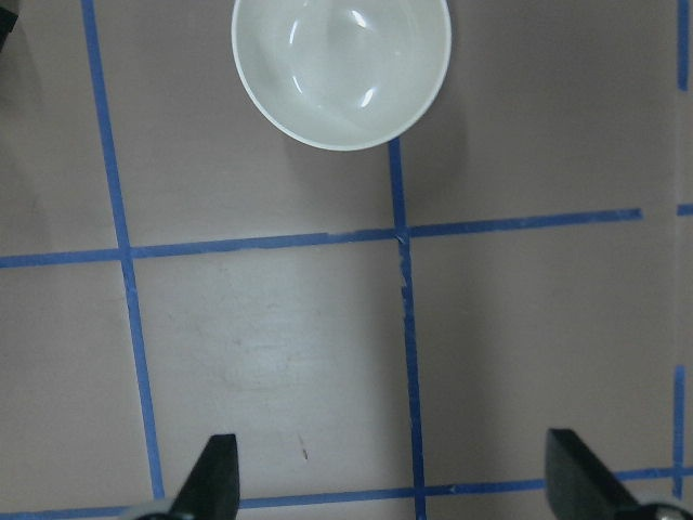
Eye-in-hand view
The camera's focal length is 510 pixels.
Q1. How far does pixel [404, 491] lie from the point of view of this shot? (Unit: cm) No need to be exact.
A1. 48

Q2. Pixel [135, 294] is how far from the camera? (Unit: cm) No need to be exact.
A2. 44

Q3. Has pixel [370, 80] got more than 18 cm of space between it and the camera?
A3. Yes.

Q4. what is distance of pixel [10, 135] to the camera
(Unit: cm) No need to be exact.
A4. 42

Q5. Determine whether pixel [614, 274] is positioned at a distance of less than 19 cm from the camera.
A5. No.

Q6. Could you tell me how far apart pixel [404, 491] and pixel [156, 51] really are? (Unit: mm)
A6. 443

